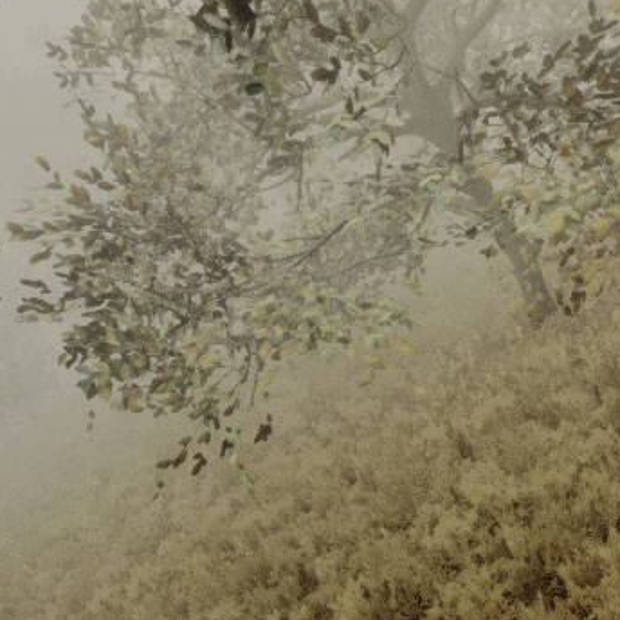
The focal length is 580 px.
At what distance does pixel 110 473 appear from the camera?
50.6 feet

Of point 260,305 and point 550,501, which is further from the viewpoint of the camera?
point 260,305

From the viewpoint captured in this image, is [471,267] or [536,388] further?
[471,267]

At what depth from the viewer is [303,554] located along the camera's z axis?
24.8 feet

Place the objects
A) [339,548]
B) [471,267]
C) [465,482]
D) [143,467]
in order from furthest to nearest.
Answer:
[471,267] → [143,467] → [339,548] → [465,482]

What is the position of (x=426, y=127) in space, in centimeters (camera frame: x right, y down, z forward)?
(190, -288, 933)

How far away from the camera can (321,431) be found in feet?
33.0

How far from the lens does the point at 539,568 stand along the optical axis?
4929 mm

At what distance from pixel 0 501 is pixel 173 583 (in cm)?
1298

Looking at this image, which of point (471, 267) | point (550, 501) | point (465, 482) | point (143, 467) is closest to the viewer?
point (550, 501)

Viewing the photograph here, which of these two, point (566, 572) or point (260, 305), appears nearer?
point (566, 572)

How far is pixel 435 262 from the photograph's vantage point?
63.7ft

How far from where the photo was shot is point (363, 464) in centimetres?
839

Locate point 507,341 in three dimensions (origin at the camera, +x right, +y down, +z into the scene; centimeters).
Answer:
(332, 55, 931)

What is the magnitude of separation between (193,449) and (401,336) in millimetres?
5745

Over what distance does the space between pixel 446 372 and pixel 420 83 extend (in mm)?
4638

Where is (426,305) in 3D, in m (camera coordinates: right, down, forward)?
(3.10, -0.07, 14.90)

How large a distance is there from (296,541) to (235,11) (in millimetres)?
6479

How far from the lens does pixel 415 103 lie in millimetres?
9432

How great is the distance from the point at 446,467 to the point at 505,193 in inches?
135

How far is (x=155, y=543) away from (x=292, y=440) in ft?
10.1

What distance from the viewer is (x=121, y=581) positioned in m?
8.85

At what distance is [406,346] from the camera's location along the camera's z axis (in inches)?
223
